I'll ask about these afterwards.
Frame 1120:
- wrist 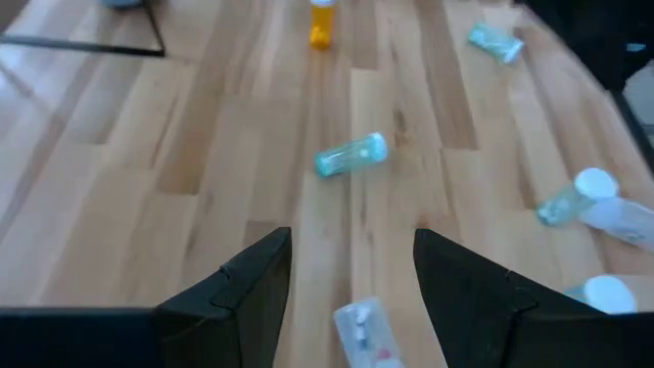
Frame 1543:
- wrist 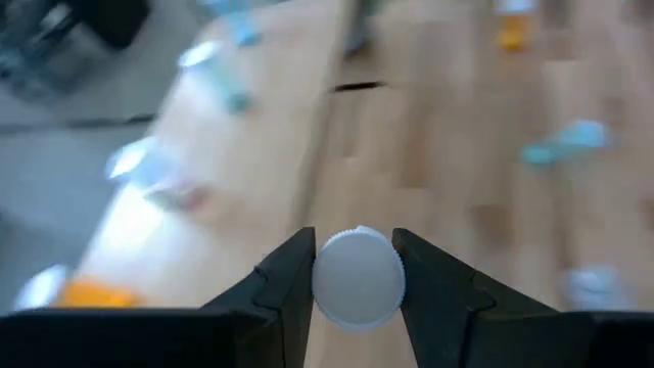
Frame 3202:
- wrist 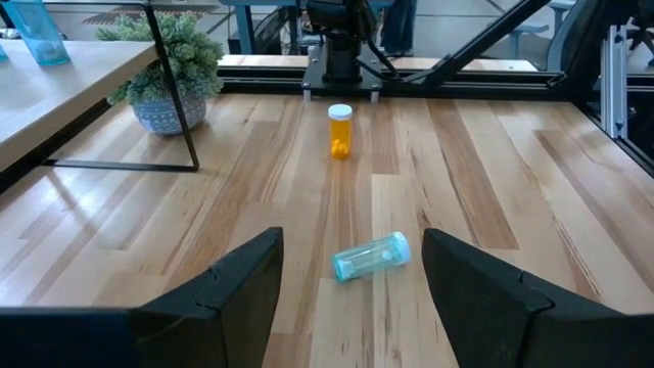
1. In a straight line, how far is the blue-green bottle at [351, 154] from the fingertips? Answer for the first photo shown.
0.198 m
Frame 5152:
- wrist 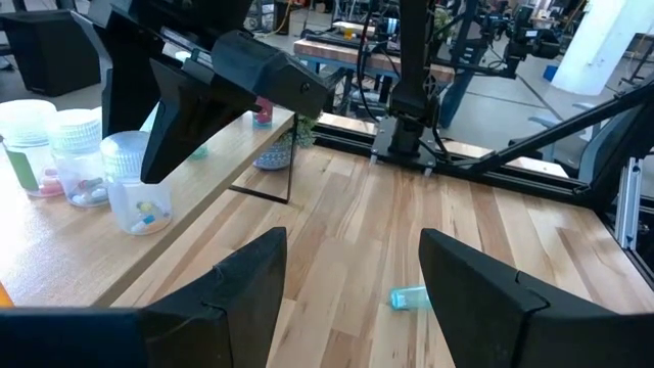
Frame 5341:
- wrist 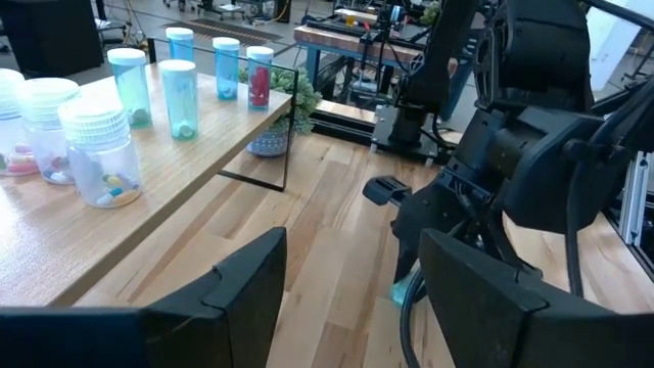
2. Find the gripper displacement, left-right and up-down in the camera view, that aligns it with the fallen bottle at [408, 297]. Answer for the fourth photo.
right 0.078 m and down 0.187 m
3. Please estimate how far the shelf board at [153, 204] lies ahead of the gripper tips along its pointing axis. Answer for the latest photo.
0.100 m
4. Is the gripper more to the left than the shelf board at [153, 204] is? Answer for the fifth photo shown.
no
